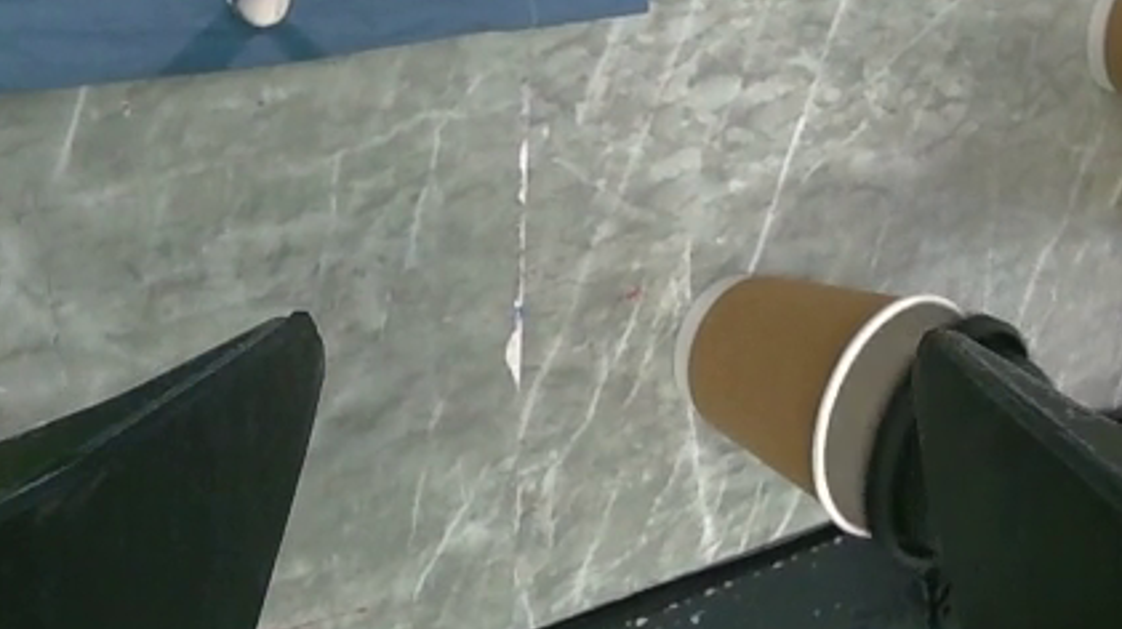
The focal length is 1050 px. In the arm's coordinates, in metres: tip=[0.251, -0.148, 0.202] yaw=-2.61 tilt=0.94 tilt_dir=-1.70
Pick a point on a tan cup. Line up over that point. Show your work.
Tan cup: pixel (792, 363)
Where the gripper would land: (202, 184)
Gap right in the picture ≈ 0.171 m
Gap up in the picture ≈ -0.069 m
Picture right, in the arm's axes = (cos(yaw), sin(yaw)) = (cos(-2.61), sin(-2.61)) = (-0.862, -0.507)
Picture up, in the arm's axes = (-sin(yaw), cos(yaw)) = (0.507, -0.862)
Move = gap right · picture right + gap up · picture up = 0.171 · (-0.862, -0.507) + (-0.069) · (0.507, -0.862) = (-0.182, -0.027) m
Target = tip + move = (0.251, -0.148) + (-0.182, -0.027) = (0.069, -0.175) m
Length of the move = √((-0.182)² + (-0.027)²) = 0.184 m
Lined up already (within 0.02 m)? 0.184 ≥ 0.02, so no
